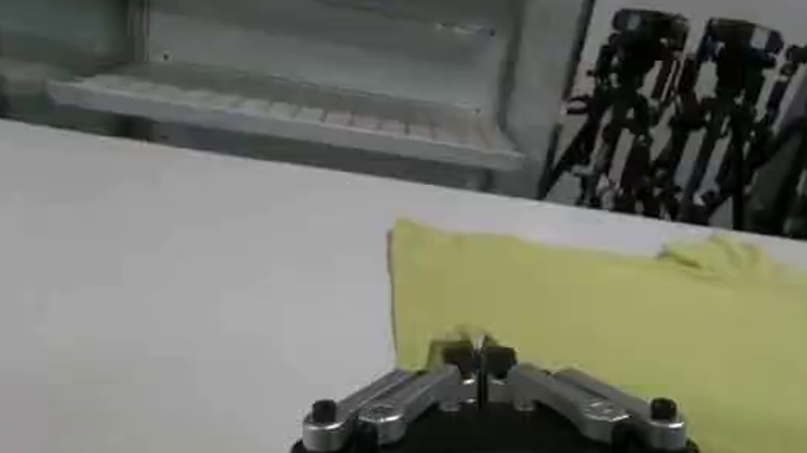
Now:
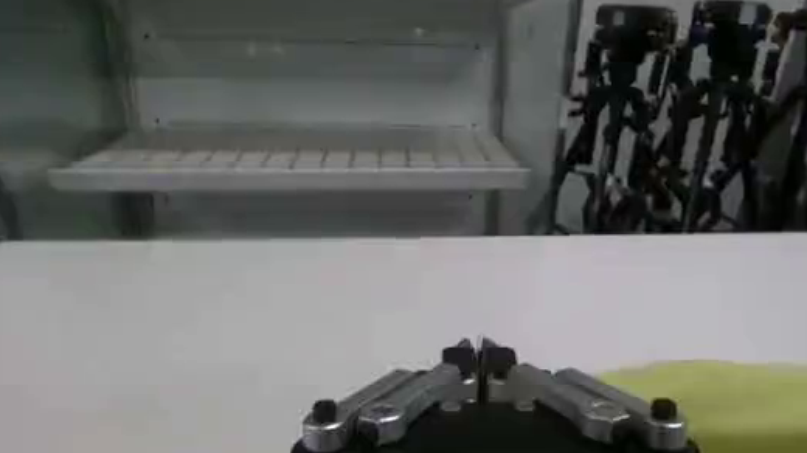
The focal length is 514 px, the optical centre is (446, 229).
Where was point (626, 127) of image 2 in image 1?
[626, 129]
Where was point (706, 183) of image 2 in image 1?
[697, 201]
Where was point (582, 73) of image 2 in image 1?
[592, 72]
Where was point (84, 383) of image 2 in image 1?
[49, 243]
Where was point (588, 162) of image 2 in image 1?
[586, 163]
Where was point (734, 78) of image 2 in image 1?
[739, 100]
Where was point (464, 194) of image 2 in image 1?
[459, 175]
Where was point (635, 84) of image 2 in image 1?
[641, 90]
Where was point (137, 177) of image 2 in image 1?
[136, 103]
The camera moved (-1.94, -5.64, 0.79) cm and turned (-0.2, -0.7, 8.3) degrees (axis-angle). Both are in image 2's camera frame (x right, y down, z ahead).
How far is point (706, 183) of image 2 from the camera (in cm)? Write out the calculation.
In image 1: (697, 201)
Lens distortion: small
Without the rotation = (697, 201) rotated by (0.2, 0.7, -8.3) degrees = (698, 162)
Disparity in y = 162 - 183 = -21 px
Pixels from centre = 162 - 229 = -67 px
Depth = (focal length · move down - pixels from centre · move ahead) / disparity = (514 · (-5.64) - (-67) · 0.79) / (-21) = (-2898.96 - (-52.93)) / (-21) = -2846.03 / (-21) = 135.5 cm
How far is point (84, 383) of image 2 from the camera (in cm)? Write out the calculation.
In image 1: (49, 243)
Lens distortion: small
Without the rotation = (49, 243) rotated by (0.2, 0.7, -8.3) degrees = (65, 297)
Disparity in y = 297 - 383 = -86 px
Pixels from centre = 297 - 229 = 68 px
Depth = (focal length · move down - pixels from centre · move ahead) / disparity = (514 · (-5.64) - 68 · 0.79) / (-86) = (-2898.96 - 53.72) / (-86) = -2952.68 / (-86) = 34.3 cm
